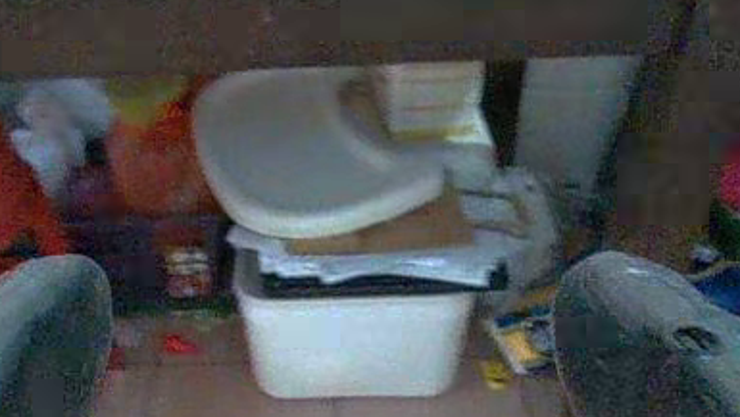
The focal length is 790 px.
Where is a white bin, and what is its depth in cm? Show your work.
Location: (323, 346)
Edge pixels: (244, 320), (459, 361)
Apparent size = √((459 − 244)² + (361 − 320)²) = 219 px
Physical size ≈ 30.2 cm
Depth = focal length × physical size / apparent size = 790 × 30.2 / 219 = 108.9 cm
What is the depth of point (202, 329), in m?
1.250
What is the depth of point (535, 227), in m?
1.101
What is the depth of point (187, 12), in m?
0.553
